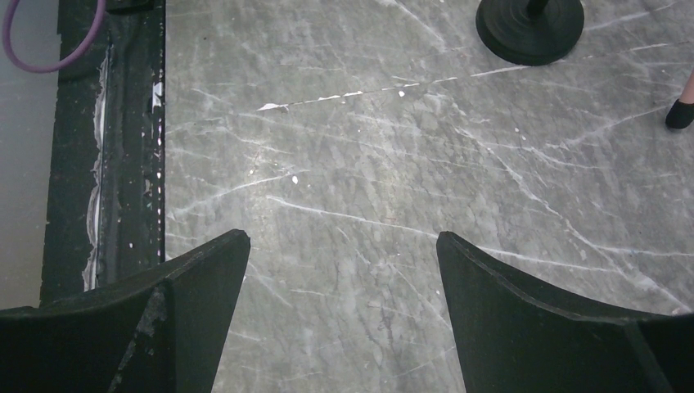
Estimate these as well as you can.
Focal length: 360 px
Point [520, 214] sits 0.333 meters from the camera.
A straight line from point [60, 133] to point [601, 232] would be 0.557 meters long.
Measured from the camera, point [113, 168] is 0.366 meters away.
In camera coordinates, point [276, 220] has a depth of 0.344 meters.
